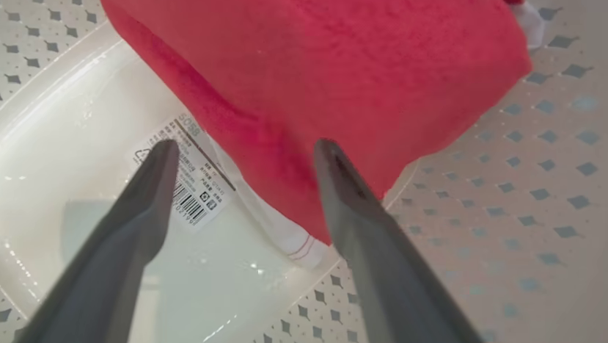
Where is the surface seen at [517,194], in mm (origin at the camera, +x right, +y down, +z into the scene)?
(87, 9, 158)

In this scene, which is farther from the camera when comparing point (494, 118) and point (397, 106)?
point (494, 118)

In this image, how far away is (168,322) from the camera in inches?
8.21

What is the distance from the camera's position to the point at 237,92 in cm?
11.7

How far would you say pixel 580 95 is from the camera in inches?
5.55

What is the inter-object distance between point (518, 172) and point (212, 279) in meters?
0.17

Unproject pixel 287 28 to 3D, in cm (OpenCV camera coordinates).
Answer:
(-0.4, -4.0, 9.8)

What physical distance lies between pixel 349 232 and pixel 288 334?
14.1 centimetres

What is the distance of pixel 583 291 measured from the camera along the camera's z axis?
0.416ft

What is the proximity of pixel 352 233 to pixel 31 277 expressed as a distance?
20.5cm

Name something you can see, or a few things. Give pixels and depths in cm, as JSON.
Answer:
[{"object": "clothing", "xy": [317, 11], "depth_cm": 9.6}, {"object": "barcode sticker", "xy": [189, 184], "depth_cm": 20.4}, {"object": "basket floor", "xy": [31, 179], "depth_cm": 18.9}]

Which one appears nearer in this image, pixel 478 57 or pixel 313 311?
pixel 478 57

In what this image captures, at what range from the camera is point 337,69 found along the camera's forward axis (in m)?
0.10

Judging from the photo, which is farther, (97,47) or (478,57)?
(97,47)

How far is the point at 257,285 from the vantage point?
220 mm

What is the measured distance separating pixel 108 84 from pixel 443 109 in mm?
176

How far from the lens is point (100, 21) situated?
0.18m

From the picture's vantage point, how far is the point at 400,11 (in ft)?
0.33
